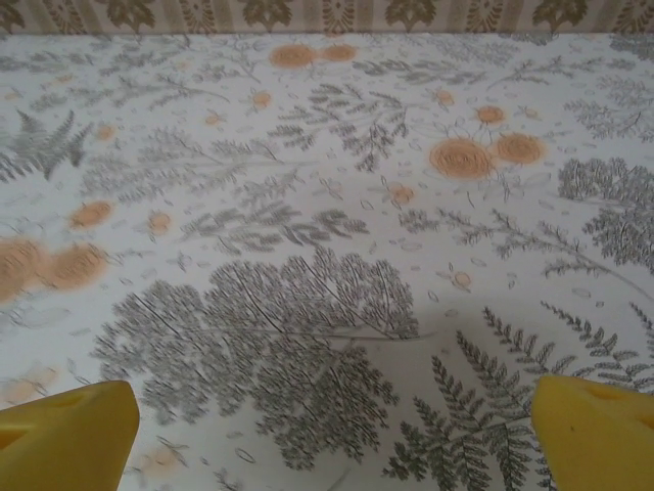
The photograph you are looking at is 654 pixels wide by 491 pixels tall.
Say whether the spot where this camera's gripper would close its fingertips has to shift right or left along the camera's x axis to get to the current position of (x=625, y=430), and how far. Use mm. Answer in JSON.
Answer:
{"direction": "right", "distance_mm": 48}

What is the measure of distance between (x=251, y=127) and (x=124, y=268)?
0.437ft

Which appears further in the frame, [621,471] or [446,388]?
[446,388]

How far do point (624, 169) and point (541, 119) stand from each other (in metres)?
0.065

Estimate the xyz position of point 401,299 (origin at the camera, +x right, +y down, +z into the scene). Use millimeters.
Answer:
(36, 27, 202)

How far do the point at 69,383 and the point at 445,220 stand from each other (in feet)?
0.681

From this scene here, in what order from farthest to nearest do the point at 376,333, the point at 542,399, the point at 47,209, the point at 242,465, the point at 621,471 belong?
1. the point at 47,209
2. the point at 376,333
3. the point at 242,465
4. the point at 542,399
5. the point at 621,471

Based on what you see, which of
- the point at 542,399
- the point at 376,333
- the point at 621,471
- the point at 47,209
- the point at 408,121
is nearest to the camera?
the point at 621,471

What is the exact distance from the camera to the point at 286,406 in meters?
0.172

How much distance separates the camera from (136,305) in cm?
20.4

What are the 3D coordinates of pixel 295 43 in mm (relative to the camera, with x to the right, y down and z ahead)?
(-31, -183, 361)

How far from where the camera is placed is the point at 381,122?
0.288 metres

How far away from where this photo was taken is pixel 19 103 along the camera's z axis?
0.316 m

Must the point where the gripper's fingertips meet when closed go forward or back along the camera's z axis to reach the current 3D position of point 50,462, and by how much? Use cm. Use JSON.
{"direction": "back", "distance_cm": 2.6}

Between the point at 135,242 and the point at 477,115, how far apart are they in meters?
0.247

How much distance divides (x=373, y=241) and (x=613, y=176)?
0.532ft

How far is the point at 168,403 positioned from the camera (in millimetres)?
174

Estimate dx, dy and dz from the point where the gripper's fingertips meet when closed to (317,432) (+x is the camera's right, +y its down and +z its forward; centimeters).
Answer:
(-0.6, 4.2, 7.2)

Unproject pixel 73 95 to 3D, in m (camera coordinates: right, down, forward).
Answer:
(-0.209, -0.122, 0.321)

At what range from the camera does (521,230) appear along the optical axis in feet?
0.740

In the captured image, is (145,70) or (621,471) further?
(145,70)

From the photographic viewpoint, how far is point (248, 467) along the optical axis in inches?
6.22

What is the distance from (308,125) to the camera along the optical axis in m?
0.288

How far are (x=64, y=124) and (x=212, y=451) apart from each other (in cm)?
27.0

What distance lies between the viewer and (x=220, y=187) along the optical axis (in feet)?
0.830

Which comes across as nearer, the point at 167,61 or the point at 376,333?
the point at 376,333

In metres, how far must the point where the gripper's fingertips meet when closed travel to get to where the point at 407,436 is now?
0.088
